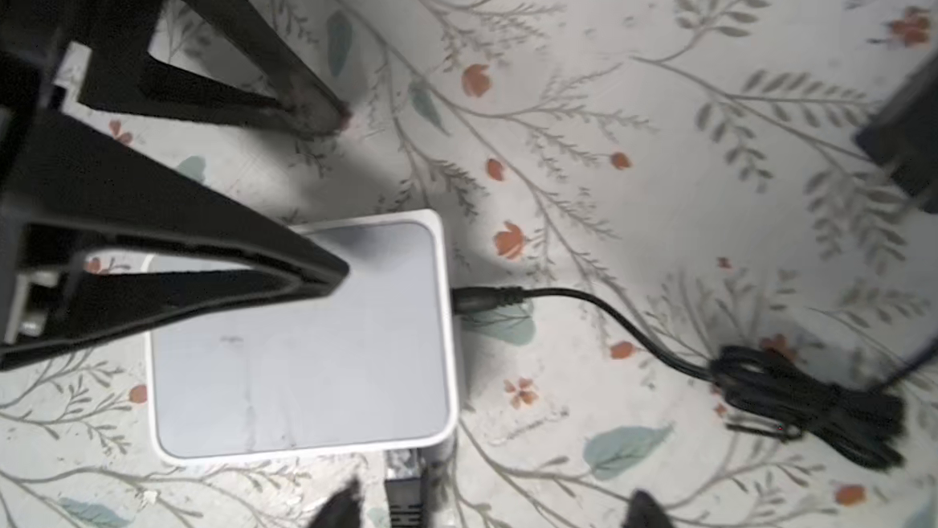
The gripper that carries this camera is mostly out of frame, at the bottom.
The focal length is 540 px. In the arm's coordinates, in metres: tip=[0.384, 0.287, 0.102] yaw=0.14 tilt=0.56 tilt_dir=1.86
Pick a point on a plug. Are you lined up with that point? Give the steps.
Plug: at (408, 490)
Where the gripper would land: (510, 390)
Gap right in the picture ≈ -0.033 m
Gap up in the picture ≈ -0.028 m
Picture right, in the arm's axes = (cos(yaw), sin(yaw)) = (cos(0.14), sin(0.14)) = (0.990, 0.140)
Picture up, in the arm's axes = (-sin(yaw), cos(yaw)) = (-0.140, 0.990)
Move = gap right * picture right + gap up * picture up = -0.033 * (0.990, 0.140) + (-0.028) * (-0.140, 0.990) = (-0.029, -0.032) m
New position = tip + move = (0.384, 0.287) + (-0.029, -0.032) = (0.355, 0.255) m
Distance to move = sqrt((-0.029)^2 + (-0.032)^2) = 0.043 m
Lined up (within 0.02 m)? 0.043 >= 0.02, so no
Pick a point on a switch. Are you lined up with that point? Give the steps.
Switch: at (299, 343)
Where the gripper would land: (510, 390)
Gap right in the picture ≈ -0.067 m
Gap up in the picture ≈ 0.018 m
Picture right, in the arm's axes = (cos(yaw), sin(yaw)) = (cos(0.14), sin(0.14)) = (0.990, 0.140)
Picture up, in the arm's axes = (-sin(yaw), cos(yaw)) = (-0.140, 0.990)
Move = gap right * picture right + gap up * picture up = -0.067 * (0.990, 0.140) + 0.018 * (-0.140, 0.990) = (-0.069, 0.008) m
New position = tip + move = (0.384, 0.287) + (-0.069, 0.008) = (0.315, 0.295) m
Distance to move = sqrt((-0.069)^2 + 0.008^2) = 0.069 m
Lined up (within 0.02 m)? 0.069 >= 0.02, so no
